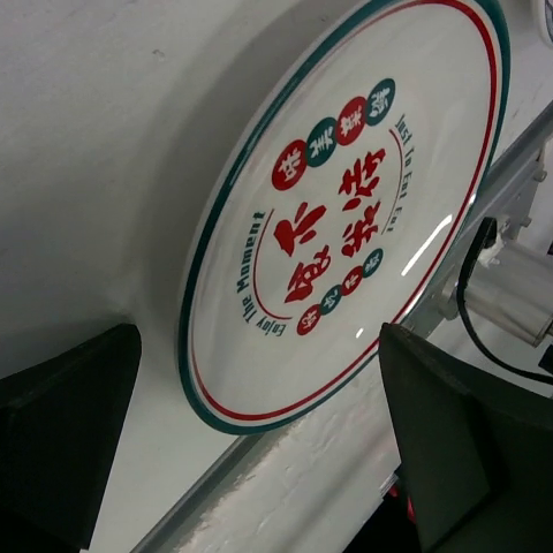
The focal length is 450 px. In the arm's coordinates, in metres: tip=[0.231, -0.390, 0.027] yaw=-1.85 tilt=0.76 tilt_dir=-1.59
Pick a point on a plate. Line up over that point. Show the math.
Plate: at (335, 210)
Spot straight below the gripper: (213, 297)
Offset right in the image ≈ 0.066 m
Offset up in the image ≈ 0.009 m
Image right, in the arm's axes = (cos(yaw), sin(yaw)) = (cos(-1.85), sin(-1.85)) = (-0.276, -0.961)
Image up, in the arm's axes = (-sin(yaw), cos(yaw)) = (0.961, -0.276)
Move = offset right × image right + offset up × image up = 0.066 × (-0.276, -0.961) + 0.009 × (0.961, -0.276) = (-0.010, -0.066) m
New position = tip + move = (0.231, -0.390) + (-0.010, -0.066) = (0.221, -0.456) m
Length of the move = √((-0.010)² + (-0.066)²) = 0.067 m
Lined up before the move (within 0.02 m)? 0.067 ≥ 0.02, so no
